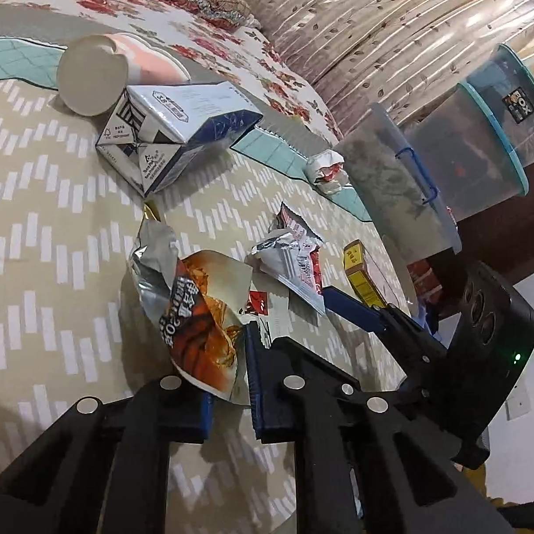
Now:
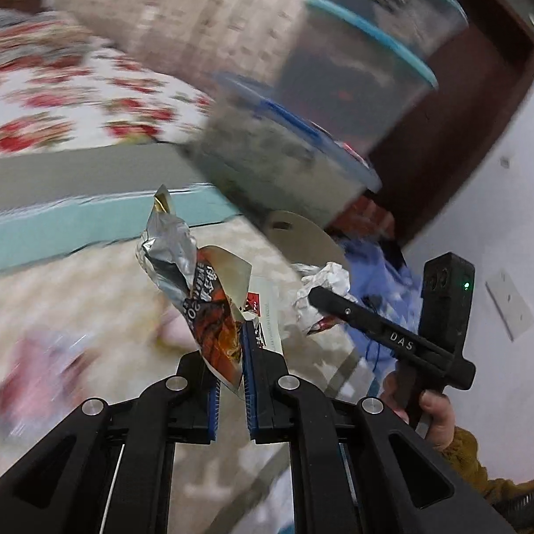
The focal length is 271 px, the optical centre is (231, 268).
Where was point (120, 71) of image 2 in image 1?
[266, 56]
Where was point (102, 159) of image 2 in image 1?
[287, 124]
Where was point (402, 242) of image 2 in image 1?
[441, 314]
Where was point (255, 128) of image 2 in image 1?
[389, 163]
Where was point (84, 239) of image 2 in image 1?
[296, 175]
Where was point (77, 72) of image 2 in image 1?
[230, 38]
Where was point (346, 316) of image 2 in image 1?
moved
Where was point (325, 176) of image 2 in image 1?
[425, 226]
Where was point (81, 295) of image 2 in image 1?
[303, 213]
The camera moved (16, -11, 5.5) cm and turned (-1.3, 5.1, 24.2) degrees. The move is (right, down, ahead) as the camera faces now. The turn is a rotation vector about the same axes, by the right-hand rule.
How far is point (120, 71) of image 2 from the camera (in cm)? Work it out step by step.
Match in image 1: (266, 56)
Lens distortion: too large to triangulate
Estimated depth ≈ 98.2 cm
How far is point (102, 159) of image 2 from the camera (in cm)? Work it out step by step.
Match in image 1: (287, 124)
Lens distortion: too large to triangulate
Estimated depth ≈ 39.1 cm
